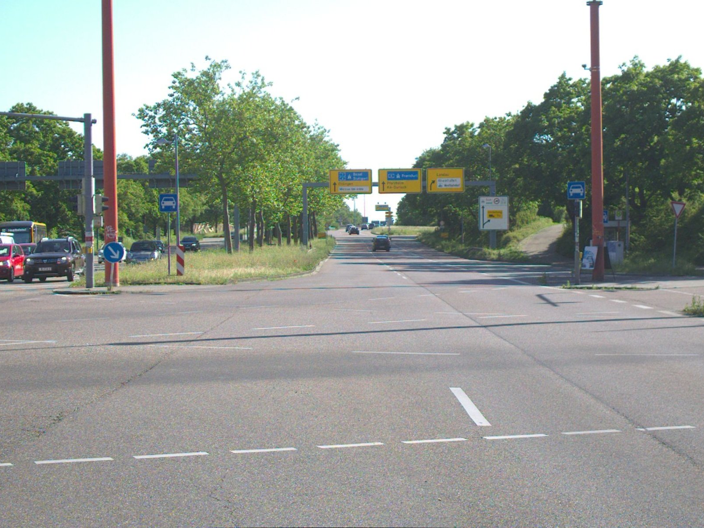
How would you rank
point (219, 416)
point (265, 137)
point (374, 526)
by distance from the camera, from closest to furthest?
1. point (374, 526)
2. point (219, 416)
3. point (265, 137)

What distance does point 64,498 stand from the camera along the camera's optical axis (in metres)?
9.19

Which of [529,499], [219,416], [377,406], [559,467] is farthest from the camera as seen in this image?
[377,406]

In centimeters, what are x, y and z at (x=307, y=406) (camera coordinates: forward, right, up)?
(1391, -41, -131)

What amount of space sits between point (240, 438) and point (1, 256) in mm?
46803

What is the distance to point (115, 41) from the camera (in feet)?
157

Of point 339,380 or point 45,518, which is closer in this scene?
point 45,518

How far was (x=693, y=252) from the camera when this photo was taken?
249 ft

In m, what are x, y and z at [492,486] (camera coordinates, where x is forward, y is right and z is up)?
(9.62, 0.89, -1.41)

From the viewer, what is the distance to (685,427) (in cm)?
1269

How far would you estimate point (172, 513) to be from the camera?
878 cm

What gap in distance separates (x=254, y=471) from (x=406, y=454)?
53.5 inches

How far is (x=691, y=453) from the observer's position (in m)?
11.2

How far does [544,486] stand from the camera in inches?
381

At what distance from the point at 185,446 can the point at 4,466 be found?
1.53 m

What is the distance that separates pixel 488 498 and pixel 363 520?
1.06 m

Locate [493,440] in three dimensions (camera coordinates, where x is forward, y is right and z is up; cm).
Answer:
(1175, 110, -137)

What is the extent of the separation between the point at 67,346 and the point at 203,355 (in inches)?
103

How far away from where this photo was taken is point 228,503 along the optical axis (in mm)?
9011

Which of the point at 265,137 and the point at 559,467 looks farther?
the point at 265,137

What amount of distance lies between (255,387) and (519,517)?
7237 mm

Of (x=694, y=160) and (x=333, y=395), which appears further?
(x=694, y=160)

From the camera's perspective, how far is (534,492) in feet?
31.2
